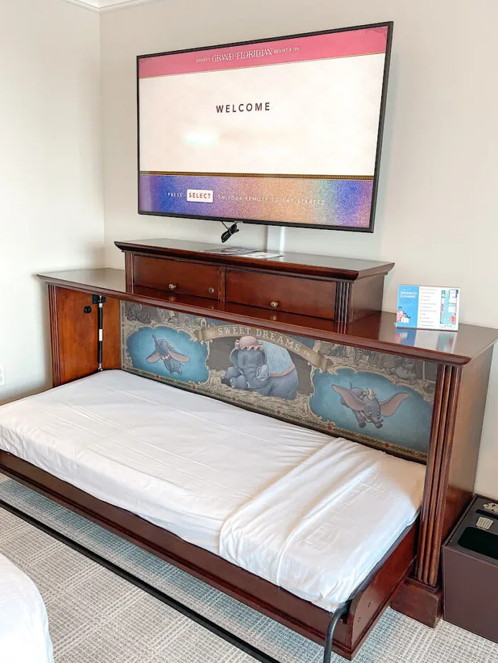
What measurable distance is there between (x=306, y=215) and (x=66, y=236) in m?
1.45

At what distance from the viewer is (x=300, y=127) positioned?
2.19m

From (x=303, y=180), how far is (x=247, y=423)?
1.04m

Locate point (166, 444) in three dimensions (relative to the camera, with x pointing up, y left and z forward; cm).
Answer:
(-44, 33, 223)

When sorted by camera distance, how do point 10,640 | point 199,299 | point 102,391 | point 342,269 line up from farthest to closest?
point 102,391 > point 199,299 > point 342,269 > point 10,640

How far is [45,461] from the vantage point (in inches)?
89.3

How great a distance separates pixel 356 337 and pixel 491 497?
91 cm

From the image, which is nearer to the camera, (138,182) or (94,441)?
(94,441)

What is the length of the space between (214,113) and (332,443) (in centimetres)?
147

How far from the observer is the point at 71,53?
2891mm

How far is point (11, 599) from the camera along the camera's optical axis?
1.28 m

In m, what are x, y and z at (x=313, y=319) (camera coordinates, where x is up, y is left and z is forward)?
(0.04, -0.24, 2.05)

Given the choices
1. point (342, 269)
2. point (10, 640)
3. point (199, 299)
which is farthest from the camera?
point (199, 299)

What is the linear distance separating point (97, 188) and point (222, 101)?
1079 millimetres

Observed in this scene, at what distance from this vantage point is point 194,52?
2.40 m

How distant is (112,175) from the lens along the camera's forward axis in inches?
123

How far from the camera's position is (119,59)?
9.64 feet

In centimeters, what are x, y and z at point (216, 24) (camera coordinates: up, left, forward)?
(139, 15, 254)

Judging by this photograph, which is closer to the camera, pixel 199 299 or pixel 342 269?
pixel 342 269

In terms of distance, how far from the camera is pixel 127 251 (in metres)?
2.59

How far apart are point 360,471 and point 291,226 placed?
996 millimetres

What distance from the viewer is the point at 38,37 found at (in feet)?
9.00

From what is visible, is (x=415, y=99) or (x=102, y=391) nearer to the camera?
(x=415, y=99)
